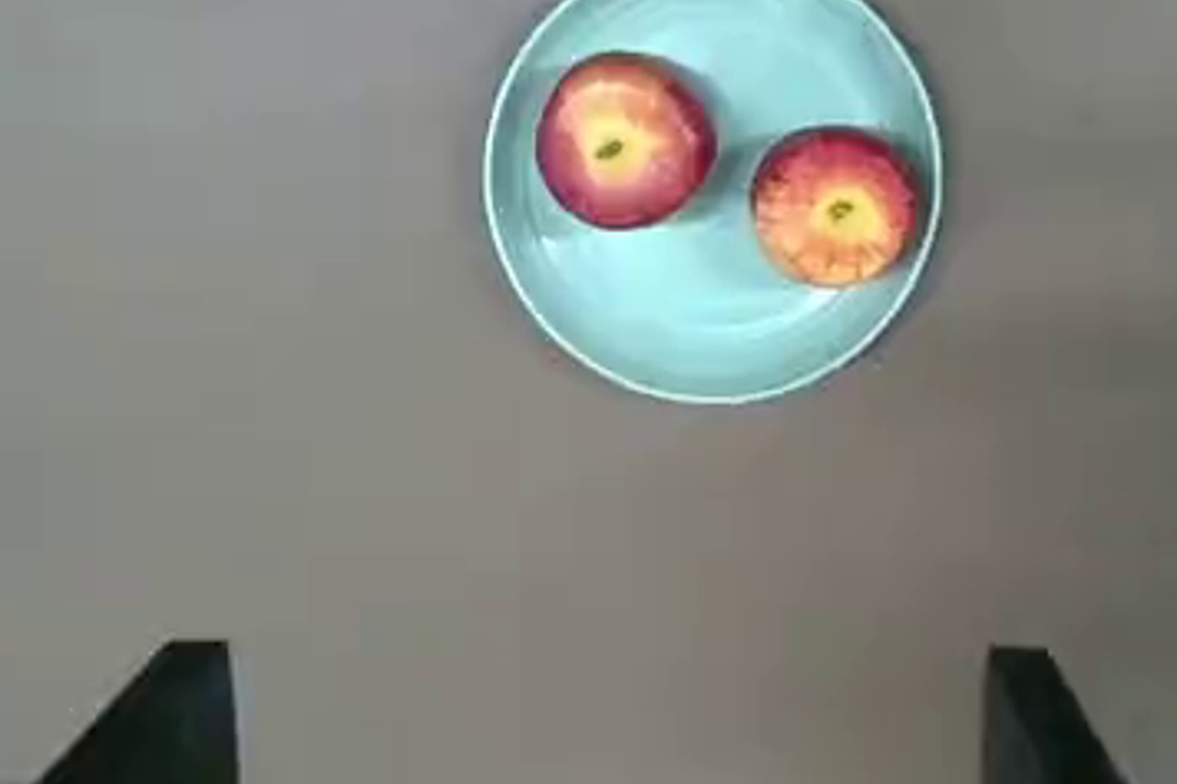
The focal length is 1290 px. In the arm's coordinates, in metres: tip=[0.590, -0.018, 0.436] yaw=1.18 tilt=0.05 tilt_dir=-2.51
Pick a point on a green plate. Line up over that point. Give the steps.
Green plate: at (715, 352)
Where the gripper would land: (719, 264)
Error right in the picture ≈ -0.001 m
Error up in the picture ≈ -0.039 m
Picture right, in the arm's axes = (cos(yaw), sin(yaw)) = (cos(1.18), sin(1.18)) = (0.381, 0.925)
Picture up, in the arm's axes = (-sin(yaw), cos(yaw)) = (-0.925, 0.381)
Move = error right × picture right + error up × picture up = -0.001 × (0.381, 0.925) + (-0.039) × (-0.925, 0.381) = (0.036, -0.016) m
Target = tip + move = (0.590, -0.018) + (0.036, -0.016) = (0.626, -0.034) m
Distance to move = √(0.036² + (-0.016)²) = 0.039 m
Lined up already (within 0.02 m)? 0.039 ≥ 0.02, so no
